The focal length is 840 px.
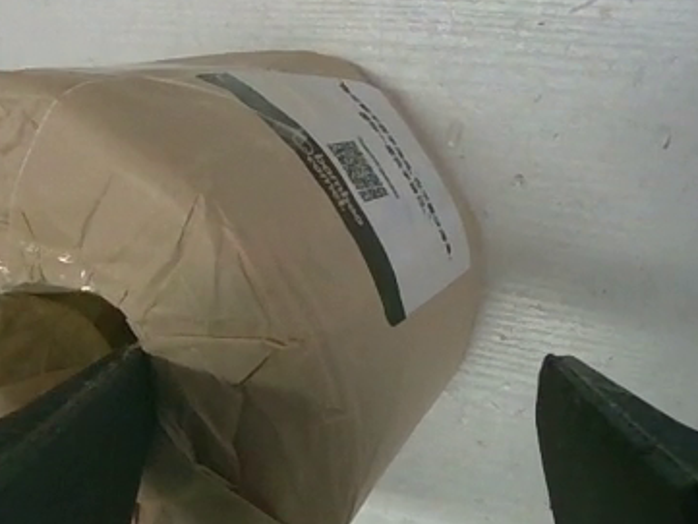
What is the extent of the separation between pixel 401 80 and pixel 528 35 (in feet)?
0.117

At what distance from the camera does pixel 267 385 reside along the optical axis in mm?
137

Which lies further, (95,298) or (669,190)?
(669,190)

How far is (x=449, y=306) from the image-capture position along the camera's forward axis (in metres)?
0.200

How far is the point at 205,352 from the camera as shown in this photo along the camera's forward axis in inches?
5.36

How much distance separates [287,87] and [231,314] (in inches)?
2.60

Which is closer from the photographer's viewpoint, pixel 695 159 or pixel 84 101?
pixel 84 101

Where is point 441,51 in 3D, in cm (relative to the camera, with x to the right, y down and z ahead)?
(2.5, -5.6, 22.3)

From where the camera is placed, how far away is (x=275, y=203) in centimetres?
14.6

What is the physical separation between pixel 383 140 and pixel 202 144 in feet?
0.205

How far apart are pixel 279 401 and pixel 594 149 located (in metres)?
0.119

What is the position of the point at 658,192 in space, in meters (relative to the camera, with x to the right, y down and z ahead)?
(0.079, -0.018, 0.212)

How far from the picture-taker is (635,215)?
215 millimetres

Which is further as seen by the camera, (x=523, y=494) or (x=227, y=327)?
(x=523, y=494)

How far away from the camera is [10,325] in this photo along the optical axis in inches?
5.83

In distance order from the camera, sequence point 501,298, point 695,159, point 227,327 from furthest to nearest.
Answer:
point 501,298, point 695,159, point 227,327

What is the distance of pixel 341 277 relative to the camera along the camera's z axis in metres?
0.152

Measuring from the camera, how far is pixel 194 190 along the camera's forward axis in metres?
0.135

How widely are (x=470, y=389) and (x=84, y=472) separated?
146 millimetres

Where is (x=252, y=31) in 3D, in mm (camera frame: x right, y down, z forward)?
(-28, -66, 240)

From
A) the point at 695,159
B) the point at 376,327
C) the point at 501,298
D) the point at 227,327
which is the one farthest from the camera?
the point at 501,298

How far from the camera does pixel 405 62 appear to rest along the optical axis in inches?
8.93

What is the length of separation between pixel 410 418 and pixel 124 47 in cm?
14.7
